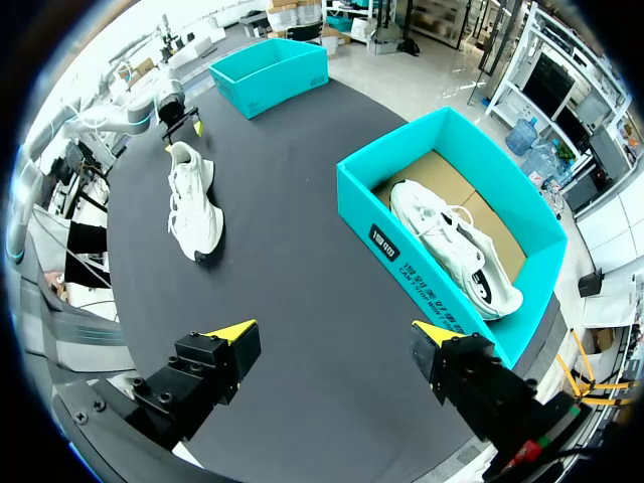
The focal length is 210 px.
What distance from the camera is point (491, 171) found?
0.33 meters

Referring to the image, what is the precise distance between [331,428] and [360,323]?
209 millimetres

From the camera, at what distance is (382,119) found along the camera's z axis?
48.1cm

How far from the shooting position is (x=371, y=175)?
0.35m

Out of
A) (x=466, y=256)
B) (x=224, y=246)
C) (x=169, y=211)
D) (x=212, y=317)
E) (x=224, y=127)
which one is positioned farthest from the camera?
(x=224, y=127)

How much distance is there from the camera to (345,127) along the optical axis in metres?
0.47

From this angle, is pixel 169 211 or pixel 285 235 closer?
pixel 285 235

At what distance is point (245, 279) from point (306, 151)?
1.011 ft

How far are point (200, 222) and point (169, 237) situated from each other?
16.0cm

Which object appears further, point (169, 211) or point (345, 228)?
point (169, 211)

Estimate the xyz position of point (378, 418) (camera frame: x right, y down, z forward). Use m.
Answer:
(0.075, 0.300, 0.278)

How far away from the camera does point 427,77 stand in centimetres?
185.5

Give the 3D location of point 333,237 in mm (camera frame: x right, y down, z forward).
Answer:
(-4, -18, 380)

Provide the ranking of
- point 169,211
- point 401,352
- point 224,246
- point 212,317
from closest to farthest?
point 401,352 < point 212,317 < point 224,246 < point 169,211

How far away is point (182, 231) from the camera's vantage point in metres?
0.33

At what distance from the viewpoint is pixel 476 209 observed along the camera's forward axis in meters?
0.39

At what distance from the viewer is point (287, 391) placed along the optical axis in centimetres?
29.8

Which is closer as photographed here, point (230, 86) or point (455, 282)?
point (455, 282)

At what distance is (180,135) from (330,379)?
845 mm

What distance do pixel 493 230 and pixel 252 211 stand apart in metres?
0.52

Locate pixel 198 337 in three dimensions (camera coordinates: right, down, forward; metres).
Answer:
(-0.058, 0.038, 0.069)

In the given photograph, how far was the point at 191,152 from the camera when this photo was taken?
0.36 meters

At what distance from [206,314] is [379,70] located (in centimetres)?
288.8
